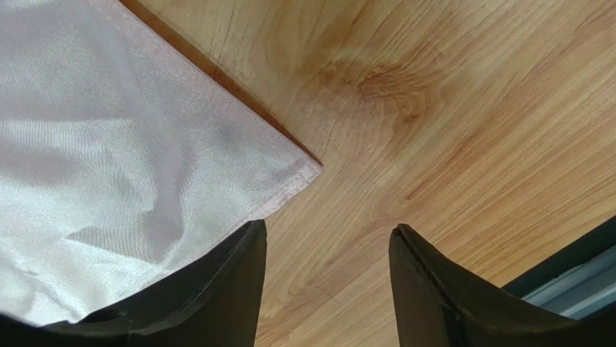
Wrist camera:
<question>If you measured straight from the spot at (347, 221) to the spot at (158, 133) with a ruler, what would you get? I need it in inches.</question>
<answer>3</answer>
<question>Is the camera more than 3 inches away from the spot at (551, 275)?</question>
<answer>yes</answer>
<question>Find the distance between the spot at (84, 141) and the camera. I need it in inches.</question>
<answer>7</answer>
<question>How far away does the spot at (339, 121) sit from the point where this was shot? I need it in inches.</question>
<answer>6</answer>
<question>Which is further into the scene, the spot at (158, 133) or the spot at (230, 29)?</question>
<answer>spot at (158, 133)</answer>
<question>Looking at this photo, what's the depth of the spot at (347, 221)? I need it in inches.</question>
<answer>7</answer>
<question>For this image, determine the depth of the spot at (46, 104). I need it in inches.</question>
<answer>6</answer>
